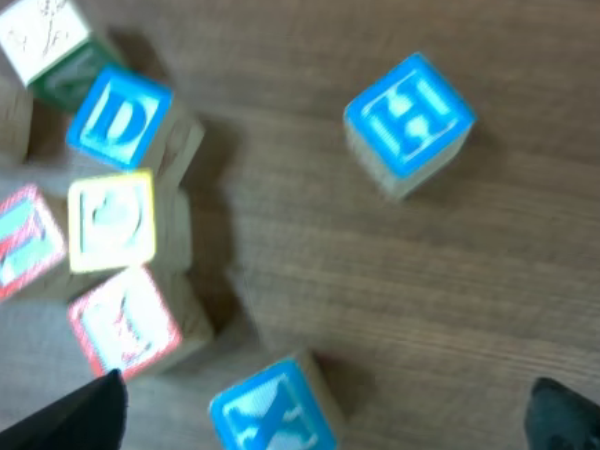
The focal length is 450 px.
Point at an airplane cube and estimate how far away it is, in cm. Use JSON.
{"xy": [60, 50], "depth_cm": 15.6}
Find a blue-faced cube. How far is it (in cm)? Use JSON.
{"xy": [135, 130], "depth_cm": 14.8}
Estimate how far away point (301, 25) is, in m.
0.181
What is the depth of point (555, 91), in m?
0.166
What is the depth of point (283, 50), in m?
0.180
